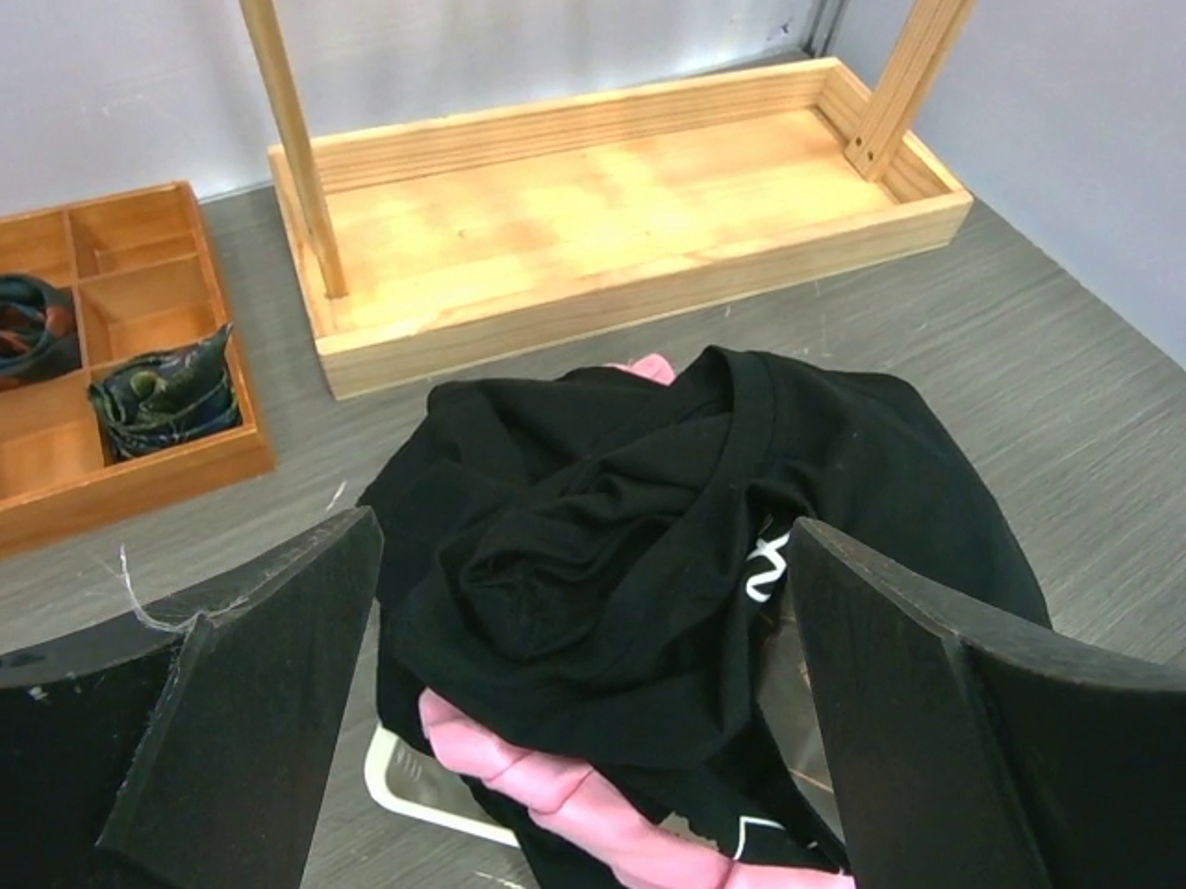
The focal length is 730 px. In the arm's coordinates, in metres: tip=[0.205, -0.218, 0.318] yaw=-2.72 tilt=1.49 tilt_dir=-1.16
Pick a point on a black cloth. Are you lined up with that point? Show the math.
Black cloth: pixel (586, 526)
Spot straight below the gripper: (552, 706)
Gap right in the picture ≈ 0.009 m
Gap up in the picture ≈ 0.065 m
Picture right, in the arm's axes = (cos(yaw), sin(yaw)) = (cos(-2.72), sin(-2.72)) = (-0.912, -0.409)
Picture up, in the arm's axes = (-sin(yaw), cos(yaw)) = (0.409, -0.912)
Move = gap right × picture right + gap up × picture up = 0.009 × (-0.912, -0.409) + 0.065 × (0.409, -0.912) = (0.018, -0.063) m
Goal = tip + move = (0.205, -0.218) + (0.018, -0.063) = (0.223, -0.281) m
Distance to move = √(0.018² + (-0.063)²) = 0.066 m
Lined up (within 0.02 m)? 0.066 ≥ 0.02, so no
